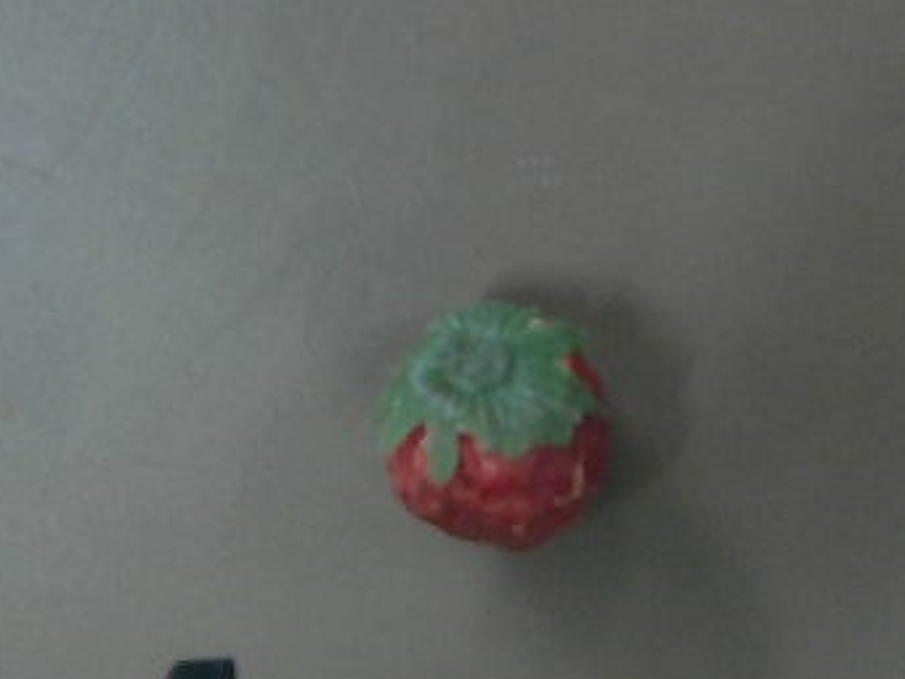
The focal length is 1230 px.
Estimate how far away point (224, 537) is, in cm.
18.9
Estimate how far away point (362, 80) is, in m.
0.174
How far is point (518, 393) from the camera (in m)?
0.157
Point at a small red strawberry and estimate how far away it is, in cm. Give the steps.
Location: (497, 436)
Edges: (446, 528), (550, 322)
Size in the image = sqrt((550 - 446)^2 + (528 - 322)^2) = 231 px
Actual size ≈ 3.0 cm
Depth = focal length * actual size / size in the image = 1230 * 3.0 / 231 = 16.0 cm
